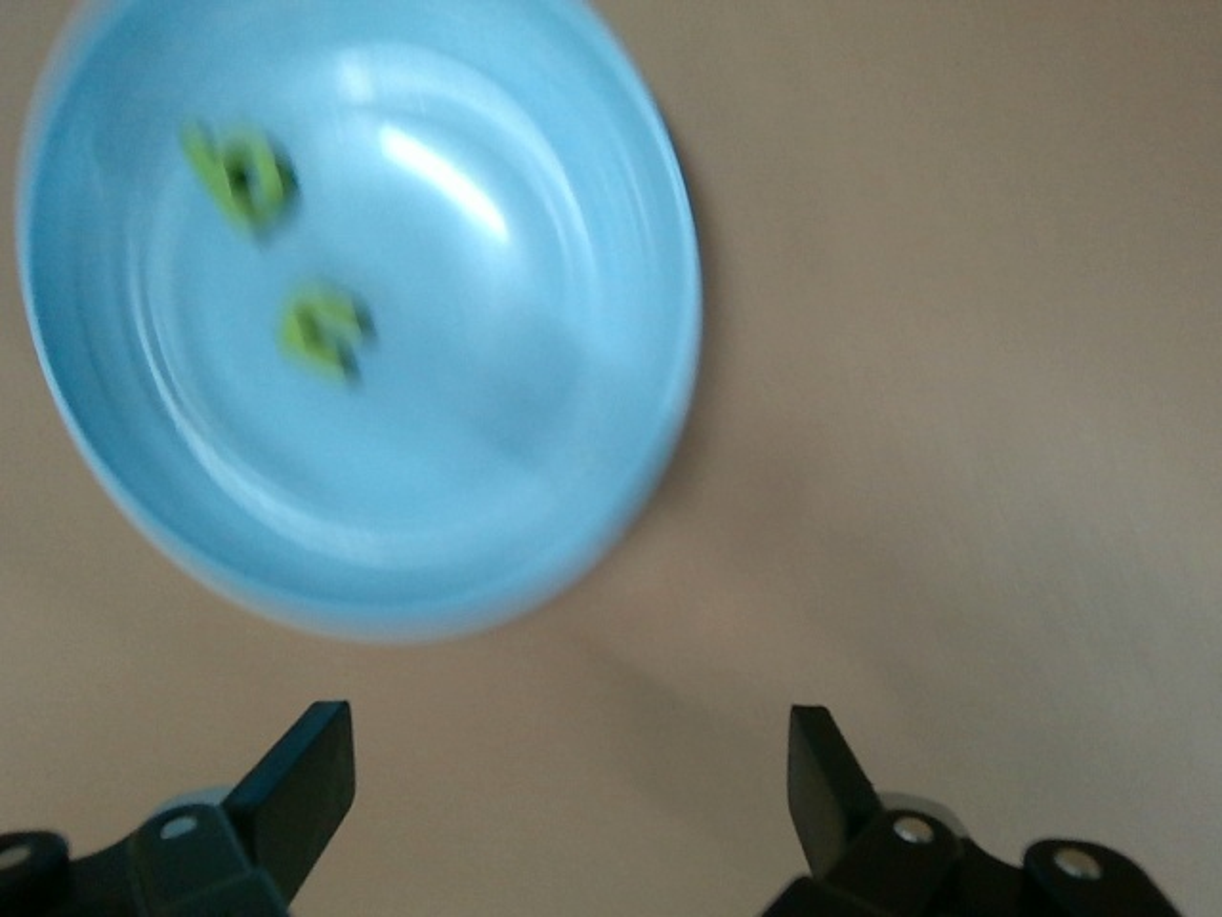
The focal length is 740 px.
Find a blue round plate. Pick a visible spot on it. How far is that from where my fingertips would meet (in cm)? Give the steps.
Where the fingertips would meet: pixel (570, 746), depth ≈ 16.4 cm
Blue round plate: pixel (631, 251), depth ≈ 20.4 cm
Ahead = object depth − fingertip depth = 20.4 − 16.4 = 4.0 cm
Right of the fingertips ≈ 1.4 cm
Down from the fingertips ≈ -12.2 cm
Total distance = √(ahead² + right² + down²) = √(4.0² + 1.4² + (-12.2)²) = 12.9 cm
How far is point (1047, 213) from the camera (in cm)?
20.3
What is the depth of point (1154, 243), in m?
0.201
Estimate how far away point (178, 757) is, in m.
0.273
